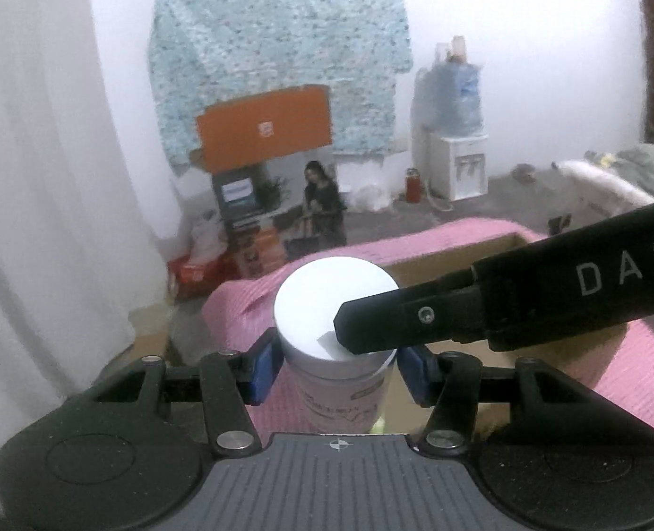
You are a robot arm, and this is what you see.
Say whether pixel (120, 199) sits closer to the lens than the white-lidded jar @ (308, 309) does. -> no
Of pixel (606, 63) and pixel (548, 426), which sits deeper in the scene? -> pixel (606, 63)
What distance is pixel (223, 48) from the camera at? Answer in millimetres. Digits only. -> 1413
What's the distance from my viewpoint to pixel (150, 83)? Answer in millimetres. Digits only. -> 1410
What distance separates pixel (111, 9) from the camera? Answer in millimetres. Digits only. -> 1068
